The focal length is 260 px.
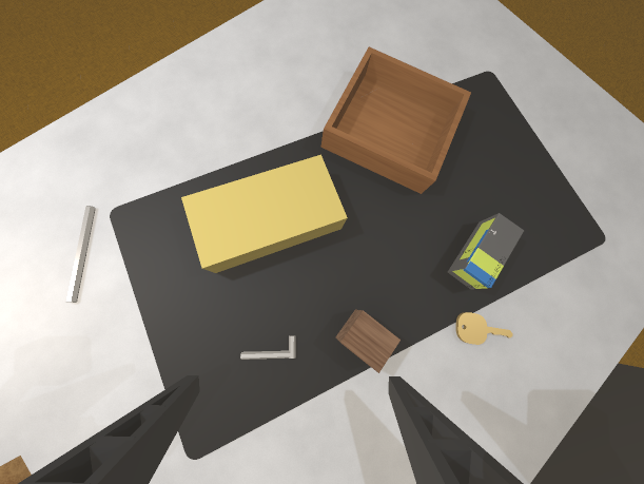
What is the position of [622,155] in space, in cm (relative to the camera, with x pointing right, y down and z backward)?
(33.7, -9.7, -29.8)

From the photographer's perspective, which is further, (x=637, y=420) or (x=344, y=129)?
(x=637, y=420)

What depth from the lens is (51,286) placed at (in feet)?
0.72

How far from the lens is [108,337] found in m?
0.21

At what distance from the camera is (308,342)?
0.22m

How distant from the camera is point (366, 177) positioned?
265mm

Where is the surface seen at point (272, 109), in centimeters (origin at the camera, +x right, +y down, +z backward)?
(-5.2, -14.1, -27.6)

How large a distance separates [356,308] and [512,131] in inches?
10.32

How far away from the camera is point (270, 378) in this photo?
0.707ft

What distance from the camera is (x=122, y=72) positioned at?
1207mm

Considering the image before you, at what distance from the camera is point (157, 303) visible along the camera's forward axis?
0.726ft

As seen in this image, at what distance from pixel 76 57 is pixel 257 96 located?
1.59 metres

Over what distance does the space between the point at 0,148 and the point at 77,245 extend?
58.11 inches

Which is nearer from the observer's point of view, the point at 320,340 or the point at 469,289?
the point at 320,340

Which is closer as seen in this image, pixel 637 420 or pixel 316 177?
pixel 316 177

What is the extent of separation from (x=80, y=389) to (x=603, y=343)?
459 millimetres

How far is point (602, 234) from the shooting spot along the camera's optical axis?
0.892 feet
